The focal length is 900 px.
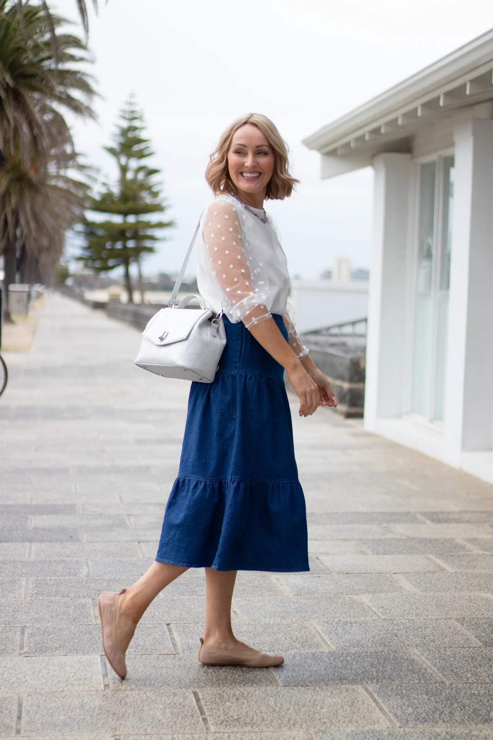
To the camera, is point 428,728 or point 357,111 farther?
point 357,111

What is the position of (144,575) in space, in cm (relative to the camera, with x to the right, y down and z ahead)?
(-32, 65, 284)

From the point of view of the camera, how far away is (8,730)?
245 centimetres

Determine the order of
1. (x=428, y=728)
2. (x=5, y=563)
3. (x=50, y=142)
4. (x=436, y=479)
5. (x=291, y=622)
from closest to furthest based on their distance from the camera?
1. (x=428, y=728)
2. (x=291, y=622)
3. (x=5, y=563)
4. (x=436, y=479)
5. (x=50, y=142)

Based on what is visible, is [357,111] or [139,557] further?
[357,111]

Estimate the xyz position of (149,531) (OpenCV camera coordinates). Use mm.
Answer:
(-507, 841, 4672)

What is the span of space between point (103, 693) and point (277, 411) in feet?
3.29

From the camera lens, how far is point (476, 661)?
9.89 feet

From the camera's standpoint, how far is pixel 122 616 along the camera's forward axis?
9.27ft

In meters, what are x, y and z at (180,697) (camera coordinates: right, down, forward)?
(-0.20, 0.98, 2.70)

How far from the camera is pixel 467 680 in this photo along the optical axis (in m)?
2.86

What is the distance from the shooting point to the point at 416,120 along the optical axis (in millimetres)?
6648

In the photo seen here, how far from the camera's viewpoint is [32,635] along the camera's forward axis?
3148 millimetres

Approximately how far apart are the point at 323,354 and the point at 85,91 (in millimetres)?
9762

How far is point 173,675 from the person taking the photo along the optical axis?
2.86 m

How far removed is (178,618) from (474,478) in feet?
11.0

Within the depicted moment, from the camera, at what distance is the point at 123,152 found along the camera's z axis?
53812mm

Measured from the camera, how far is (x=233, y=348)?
2775 mm

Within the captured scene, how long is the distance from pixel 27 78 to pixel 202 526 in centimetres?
1444

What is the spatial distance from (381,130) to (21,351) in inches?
423

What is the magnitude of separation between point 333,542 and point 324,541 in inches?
2.1

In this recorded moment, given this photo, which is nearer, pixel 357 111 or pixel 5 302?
pixel 357 111

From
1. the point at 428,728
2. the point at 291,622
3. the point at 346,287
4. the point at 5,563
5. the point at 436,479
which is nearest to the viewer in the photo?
the point at 428,728
